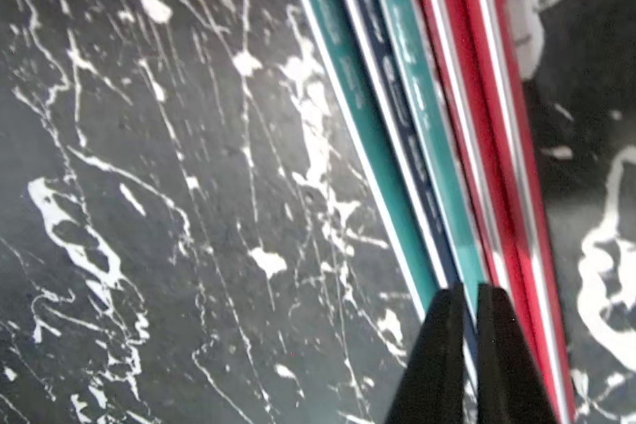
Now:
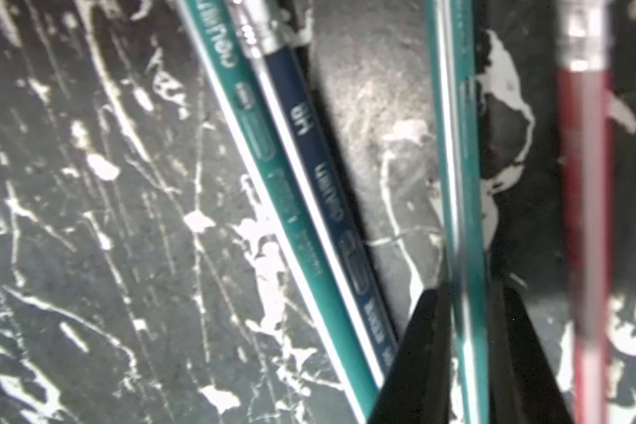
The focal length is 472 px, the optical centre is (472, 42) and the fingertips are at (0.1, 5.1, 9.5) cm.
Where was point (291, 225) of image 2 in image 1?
[337, 47]
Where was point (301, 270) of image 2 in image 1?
[347, 105]
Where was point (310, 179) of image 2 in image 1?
out of view
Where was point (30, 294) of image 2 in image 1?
[92, 155]
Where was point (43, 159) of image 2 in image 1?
[101, 4]
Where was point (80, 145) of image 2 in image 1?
out of view
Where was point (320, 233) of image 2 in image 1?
[366, 56]
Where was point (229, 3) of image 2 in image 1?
out of view
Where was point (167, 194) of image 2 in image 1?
[217, 34]
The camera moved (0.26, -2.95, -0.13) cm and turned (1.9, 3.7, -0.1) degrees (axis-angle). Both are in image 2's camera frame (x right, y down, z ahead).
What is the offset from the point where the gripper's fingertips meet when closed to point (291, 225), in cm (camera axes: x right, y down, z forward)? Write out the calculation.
Match in image 1: (337, 47)
Lens distortion: small
Corrected for the turn = (337, 47) rotated by (-1.9, -3.7, 0.1) degrees = (303, 63)
Disparity in y = 63 − 225 = -162 px
Pixels from centre = 63 − 42 = 21 px
Depth = (focal length × move down − pixels from centre × move ahead) / disparity = (472 × (-2.95) − 21 × (-0.13)) / (-162) = (-1392.4 − (-2.73)) / (-162) = -1389.67 / (-162) = 8.6 cm
Right of the camera ≈ -3.3 cm
Down from the camera ≈ 3.1 cm
Offset = (right, down, depth) − fingertips = (-3.3, 3.1, 8.6) − (0.1, 5.1, 9.5) = (-3.4, -2.0, -0.9) cm
Between the fingers? no
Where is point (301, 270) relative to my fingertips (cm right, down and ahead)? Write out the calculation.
Match in image 1: (347, 105)
Lens distortion: small
Corrected for the turn = (347, 105) rotated by (-1.9, -3.7, 0.1) degrees = (313, 122)
Disparity in y = 122 − 270 = -148 px
Pixels from centre = 122 − 42 = 80 px
Depth = (focal length × move down − pixels from centre × move ahead) / disparity = (472 × (-2.95) − 80 × (-0.13)) / (-148) = (-1392.4 − (-10.4)) / (-148) = -1382 / (-148) = 9.3 cm
Right of the camera ≈ -3.4 cm
Down from the camera ≈ 4.2 cm
Offset = (right, down, depth) − fingertips = (-3.4, 4.2, 9.3) − (0.1, 5.1, 9.5) = (-3.5, -0.9, -0.2) cm
Between the fingers? maybe
